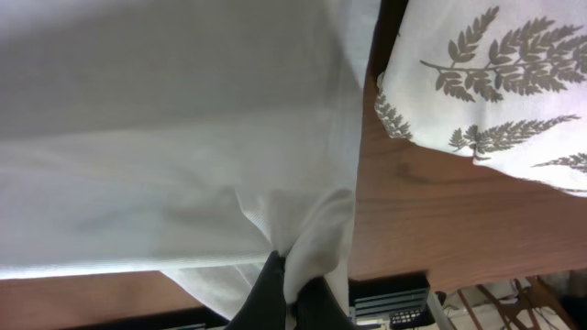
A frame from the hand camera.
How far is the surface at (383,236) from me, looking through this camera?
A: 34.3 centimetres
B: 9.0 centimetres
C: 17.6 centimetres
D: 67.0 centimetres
A
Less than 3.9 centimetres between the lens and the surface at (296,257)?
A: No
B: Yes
A
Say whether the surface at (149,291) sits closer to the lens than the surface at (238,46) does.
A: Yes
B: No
B
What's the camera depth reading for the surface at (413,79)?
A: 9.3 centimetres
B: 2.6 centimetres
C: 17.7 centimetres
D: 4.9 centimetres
C
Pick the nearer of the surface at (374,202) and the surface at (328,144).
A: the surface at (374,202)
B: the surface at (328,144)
B
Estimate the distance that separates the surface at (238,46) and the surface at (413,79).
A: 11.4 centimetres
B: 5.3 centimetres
A
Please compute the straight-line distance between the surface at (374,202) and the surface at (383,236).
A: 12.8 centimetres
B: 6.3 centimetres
B
